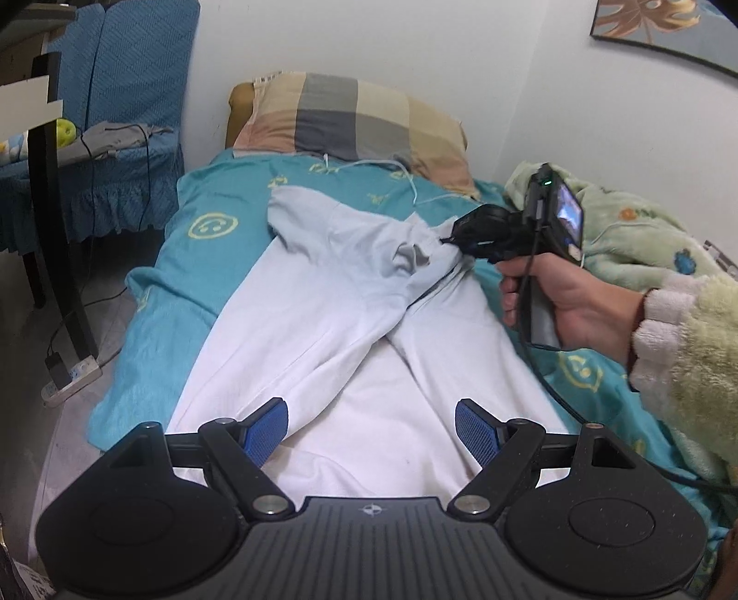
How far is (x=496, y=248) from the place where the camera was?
362mm

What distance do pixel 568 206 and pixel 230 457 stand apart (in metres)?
0.394

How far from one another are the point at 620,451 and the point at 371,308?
0.941 ft

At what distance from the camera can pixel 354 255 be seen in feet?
1.354

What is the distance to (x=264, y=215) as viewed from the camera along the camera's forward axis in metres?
0.505

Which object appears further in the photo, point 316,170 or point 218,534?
point 316,170

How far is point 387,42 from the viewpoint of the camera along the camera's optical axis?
95.6 centimetres

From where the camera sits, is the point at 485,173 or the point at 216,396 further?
the point at 485,173

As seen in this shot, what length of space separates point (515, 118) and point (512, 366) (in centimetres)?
141.8

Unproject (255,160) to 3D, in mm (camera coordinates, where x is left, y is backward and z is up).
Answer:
(270, -697, 355)

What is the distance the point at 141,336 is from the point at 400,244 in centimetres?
30.8

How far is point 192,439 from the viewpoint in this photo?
0.087 m

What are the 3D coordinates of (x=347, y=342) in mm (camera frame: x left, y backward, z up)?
(23, -298, -22)

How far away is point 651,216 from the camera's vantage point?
522mm

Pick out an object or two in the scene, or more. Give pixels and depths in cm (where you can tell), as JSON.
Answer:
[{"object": "blue-covered chair", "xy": [125, 116], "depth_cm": 79.3}, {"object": "patchwork pillow", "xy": [355, 120], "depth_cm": 89.5}, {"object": "white garment", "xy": [323, 323], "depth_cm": 31.8}, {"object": "teal bed sheet", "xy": [212, 226], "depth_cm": 45.6}, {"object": "power strip", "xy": [69, 379]}, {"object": "green blanket", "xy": [637, 231], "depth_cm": 50.6}]

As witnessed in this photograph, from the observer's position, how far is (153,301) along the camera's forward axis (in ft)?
1.076

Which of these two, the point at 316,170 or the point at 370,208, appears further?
the point at 316,170

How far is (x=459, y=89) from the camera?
112.8cm
